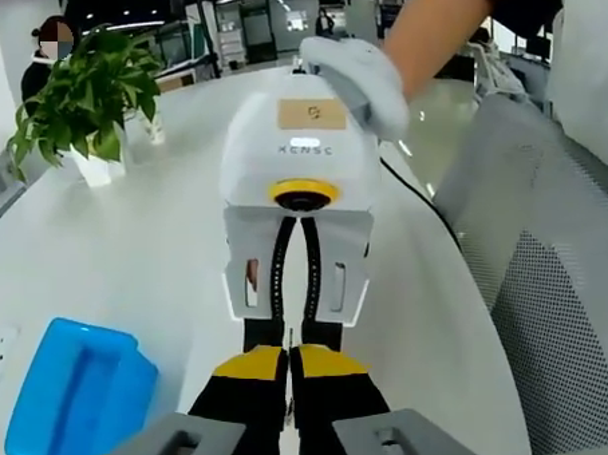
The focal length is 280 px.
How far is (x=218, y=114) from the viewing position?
0.78m

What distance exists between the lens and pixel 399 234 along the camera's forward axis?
306 millimetres

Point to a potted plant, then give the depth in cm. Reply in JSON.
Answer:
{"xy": [87, 98], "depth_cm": 32.8}

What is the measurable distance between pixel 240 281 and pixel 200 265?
17.4 cm

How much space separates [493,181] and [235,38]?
5793 millimetres

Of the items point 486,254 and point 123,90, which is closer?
point 486,254

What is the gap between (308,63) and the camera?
0.359ft

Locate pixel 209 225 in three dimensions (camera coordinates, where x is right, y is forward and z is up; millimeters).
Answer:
(-125, 360, 2)

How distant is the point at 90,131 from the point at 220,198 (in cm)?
30.6

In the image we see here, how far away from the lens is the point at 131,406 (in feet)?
0.51

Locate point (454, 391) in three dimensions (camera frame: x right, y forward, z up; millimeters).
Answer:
(117, 167, -125)

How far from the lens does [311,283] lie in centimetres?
15.5

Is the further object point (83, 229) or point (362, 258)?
point (83, 229)

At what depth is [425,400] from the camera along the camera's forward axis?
0.17 metres

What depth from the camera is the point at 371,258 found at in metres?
0.28

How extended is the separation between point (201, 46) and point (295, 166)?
191.9cm

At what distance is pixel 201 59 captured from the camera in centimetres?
151.4

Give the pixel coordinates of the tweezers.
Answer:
[288,359]

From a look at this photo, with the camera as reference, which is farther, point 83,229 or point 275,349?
point 83,229
